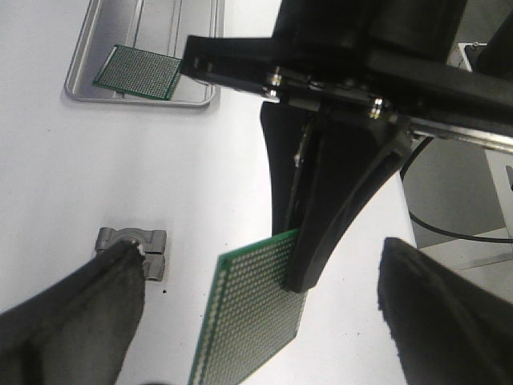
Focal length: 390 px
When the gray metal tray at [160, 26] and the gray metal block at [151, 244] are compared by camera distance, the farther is the gray metal tray.
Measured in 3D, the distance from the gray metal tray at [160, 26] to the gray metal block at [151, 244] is 0.264 m.
